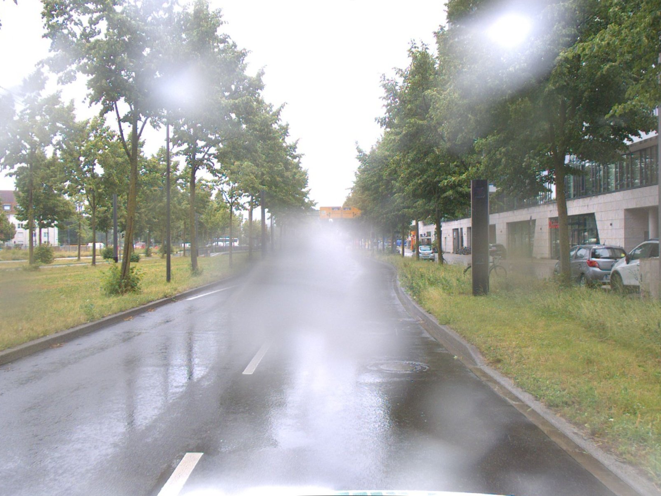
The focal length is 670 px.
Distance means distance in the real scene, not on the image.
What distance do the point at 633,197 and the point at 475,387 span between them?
129ft

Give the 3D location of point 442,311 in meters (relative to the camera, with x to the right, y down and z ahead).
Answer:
(2.27, 1.22, 13.43)

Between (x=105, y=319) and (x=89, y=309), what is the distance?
1.08 feet

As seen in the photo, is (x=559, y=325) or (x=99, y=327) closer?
(x=559, y=325)

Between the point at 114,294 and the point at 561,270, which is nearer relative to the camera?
the point at 114,294

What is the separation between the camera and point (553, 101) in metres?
15.7

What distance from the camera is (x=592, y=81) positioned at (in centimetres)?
1546

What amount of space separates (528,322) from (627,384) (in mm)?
4813

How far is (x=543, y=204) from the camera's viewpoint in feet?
196

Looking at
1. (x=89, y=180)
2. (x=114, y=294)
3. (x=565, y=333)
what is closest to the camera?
(x=565, y=333)

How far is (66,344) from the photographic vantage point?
9.89 meters

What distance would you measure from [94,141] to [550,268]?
115 feet

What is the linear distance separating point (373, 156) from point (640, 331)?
39.9 metres

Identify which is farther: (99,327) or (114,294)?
(114,294)

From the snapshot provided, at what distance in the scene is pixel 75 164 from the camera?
4625 cm

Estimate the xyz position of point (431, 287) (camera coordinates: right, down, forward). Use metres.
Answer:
(2.76, 1.02, 18.15)

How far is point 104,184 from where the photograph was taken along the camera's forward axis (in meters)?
47.3

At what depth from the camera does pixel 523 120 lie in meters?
16.3

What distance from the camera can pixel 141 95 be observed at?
1632 cm

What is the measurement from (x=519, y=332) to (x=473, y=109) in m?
7.71

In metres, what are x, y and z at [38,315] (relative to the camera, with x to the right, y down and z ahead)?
(-5.29, 1.16, 12.26)

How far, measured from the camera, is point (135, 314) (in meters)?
13.8

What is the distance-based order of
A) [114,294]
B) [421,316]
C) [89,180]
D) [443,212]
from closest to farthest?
1. [421,316]
2. [114,294]
3. [443,212]
4. [89,180]
